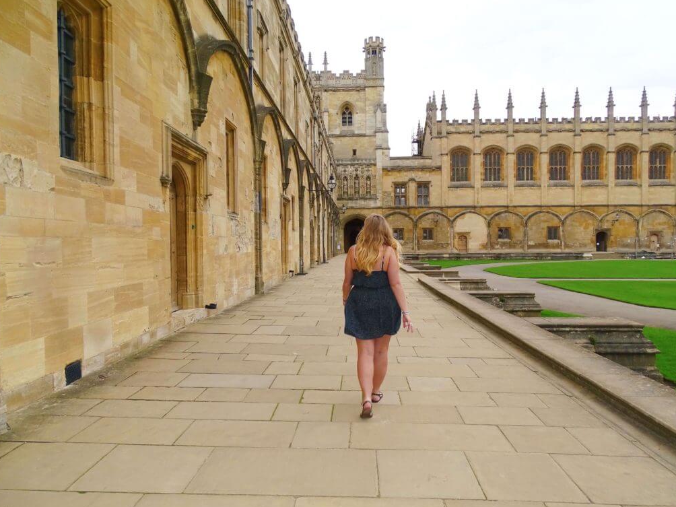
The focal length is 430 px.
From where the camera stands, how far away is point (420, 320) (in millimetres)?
7119

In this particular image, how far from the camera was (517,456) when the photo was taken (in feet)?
8.53

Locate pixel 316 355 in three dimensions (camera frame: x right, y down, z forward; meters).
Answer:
(-0.25, 1.18, 4.91)

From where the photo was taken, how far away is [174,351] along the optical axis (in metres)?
5.06

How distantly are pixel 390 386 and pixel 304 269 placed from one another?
14364 millimetres

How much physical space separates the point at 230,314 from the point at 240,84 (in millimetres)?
5031

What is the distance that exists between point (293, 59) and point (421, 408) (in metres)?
15.9

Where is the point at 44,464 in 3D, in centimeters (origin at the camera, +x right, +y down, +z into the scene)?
(-172, 124, 249)

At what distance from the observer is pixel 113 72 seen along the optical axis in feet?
14.9

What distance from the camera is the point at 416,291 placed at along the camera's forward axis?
11.2m

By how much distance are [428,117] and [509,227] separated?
15246 millimetres

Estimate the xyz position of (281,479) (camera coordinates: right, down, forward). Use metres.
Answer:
(-0.31, 1.24, 2.35)

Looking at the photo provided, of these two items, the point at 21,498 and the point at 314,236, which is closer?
the point at 21,498

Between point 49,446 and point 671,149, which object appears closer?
point 49,446

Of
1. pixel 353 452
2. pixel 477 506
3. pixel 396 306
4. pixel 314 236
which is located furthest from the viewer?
pixel 314 236

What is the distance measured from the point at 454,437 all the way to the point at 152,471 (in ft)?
6.18

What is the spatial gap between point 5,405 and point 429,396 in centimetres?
320

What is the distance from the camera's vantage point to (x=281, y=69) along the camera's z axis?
14647 millimetres

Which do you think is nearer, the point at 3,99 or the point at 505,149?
the point at 3,99

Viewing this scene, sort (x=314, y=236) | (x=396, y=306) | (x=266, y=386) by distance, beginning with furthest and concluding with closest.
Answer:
(x=314, y=236) → (x=266, y=386) → (x=396, y=306)

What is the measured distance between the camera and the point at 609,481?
2336mm

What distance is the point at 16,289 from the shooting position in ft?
10.5

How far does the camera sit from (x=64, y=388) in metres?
3.70
